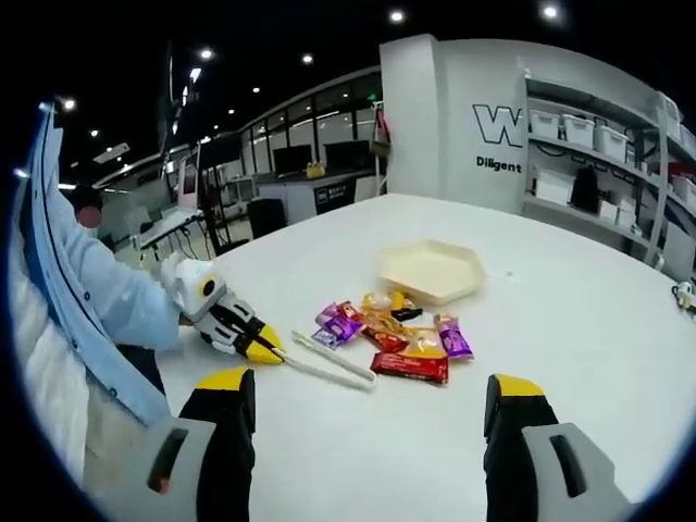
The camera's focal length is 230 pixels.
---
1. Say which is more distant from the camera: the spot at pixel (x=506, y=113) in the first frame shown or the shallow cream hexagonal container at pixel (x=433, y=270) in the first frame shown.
spot at pixel (x=506, y=113) in the first frame shown
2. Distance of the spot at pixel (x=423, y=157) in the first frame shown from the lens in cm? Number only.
226.0
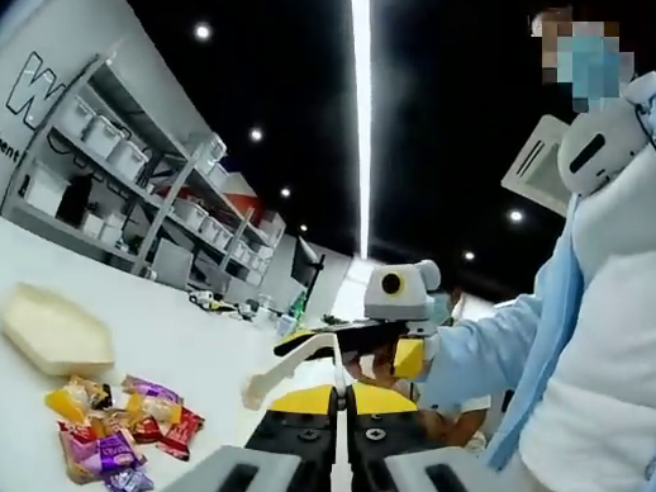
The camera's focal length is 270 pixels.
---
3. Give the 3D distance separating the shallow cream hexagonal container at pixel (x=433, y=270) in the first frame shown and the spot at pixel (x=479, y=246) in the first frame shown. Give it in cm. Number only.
20.9
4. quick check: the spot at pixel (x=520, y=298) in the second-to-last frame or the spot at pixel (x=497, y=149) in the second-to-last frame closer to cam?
spot at pixel (x=520, y=298) in the second-to-last frame
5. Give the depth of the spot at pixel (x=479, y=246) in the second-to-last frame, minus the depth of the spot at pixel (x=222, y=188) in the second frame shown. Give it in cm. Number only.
-355.5
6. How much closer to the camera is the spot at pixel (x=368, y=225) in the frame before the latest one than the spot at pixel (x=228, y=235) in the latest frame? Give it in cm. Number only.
295.0
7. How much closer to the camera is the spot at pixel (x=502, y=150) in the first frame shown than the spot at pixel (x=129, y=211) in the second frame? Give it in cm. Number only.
48.3
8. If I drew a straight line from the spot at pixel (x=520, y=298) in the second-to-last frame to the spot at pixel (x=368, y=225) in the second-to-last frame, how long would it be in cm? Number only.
50.6
